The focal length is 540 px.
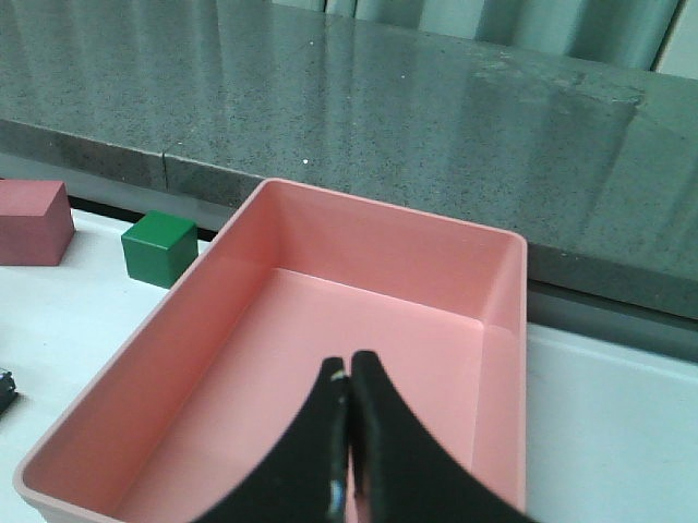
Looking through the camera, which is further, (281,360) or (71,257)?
(71,257)

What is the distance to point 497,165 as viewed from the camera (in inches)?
23.04

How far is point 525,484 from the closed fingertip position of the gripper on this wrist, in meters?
0.216

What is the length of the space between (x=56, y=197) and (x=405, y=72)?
1.646ft

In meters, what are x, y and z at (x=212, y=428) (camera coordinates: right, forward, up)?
(-0.096, 0.391, -0.130)

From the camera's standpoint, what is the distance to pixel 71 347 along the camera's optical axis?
0.446 metres

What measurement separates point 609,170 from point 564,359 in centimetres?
23.7

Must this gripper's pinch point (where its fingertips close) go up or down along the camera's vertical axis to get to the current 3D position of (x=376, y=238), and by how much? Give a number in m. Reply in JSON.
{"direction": "up", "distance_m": 0.042}

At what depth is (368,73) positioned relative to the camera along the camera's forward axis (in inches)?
30.25

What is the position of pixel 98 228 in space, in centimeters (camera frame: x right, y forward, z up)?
(-26.1, 57.2, 2.2)

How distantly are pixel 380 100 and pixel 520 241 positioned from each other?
1.042 feet

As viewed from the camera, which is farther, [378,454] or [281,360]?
[281,360]

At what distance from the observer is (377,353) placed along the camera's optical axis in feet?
1.534

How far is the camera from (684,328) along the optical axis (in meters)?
0.491

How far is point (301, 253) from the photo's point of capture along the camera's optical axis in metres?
0.525

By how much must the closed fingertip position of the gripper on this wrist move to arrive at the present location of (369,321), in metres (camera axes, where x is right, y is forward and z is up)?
(0.019, 0.381, -0.036)

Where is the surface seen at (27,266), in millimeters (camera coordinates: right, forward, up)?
(-302, 515, -17)

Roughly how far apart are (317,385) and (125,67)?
0.690 m

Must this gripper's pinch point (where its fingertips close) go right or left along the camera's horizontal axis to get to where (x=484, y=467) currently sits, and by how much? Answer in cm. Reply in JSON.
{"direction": "right", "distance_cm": 9.0}

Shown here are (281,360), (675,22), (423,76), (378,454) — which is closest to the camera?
(378,454)

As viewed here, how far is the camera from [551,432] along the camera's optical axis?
0.429 meters

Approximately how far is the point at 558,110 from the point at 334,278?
42.3cm

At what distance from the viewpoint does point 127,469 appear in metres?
0.344

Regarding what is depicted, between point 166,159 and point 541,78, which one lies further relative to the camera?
point 541,78

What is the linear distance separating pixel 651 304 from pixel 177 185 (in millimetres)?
454

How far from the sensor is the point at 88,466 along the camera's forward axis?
30.4 centimetres

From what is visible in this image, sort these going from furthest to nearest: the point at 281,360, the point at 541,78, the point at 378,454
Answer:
the point at 541,78
the point at 281,360
the point at 378,454
